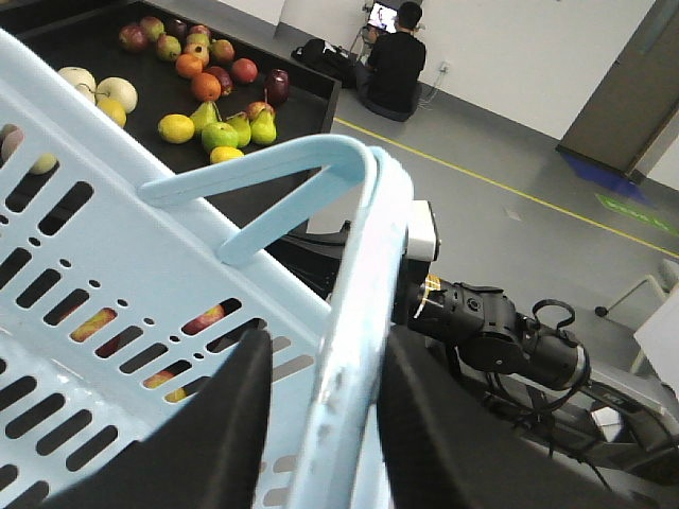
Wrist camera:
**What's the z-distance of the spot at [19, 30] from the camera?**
132.0 cm

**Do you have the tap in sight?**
No

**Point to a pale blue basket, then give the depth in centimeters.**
[116, 256], 25.4 cm

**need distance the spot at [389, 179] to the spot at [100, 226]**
15.8 cm

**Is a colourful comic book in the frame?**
No

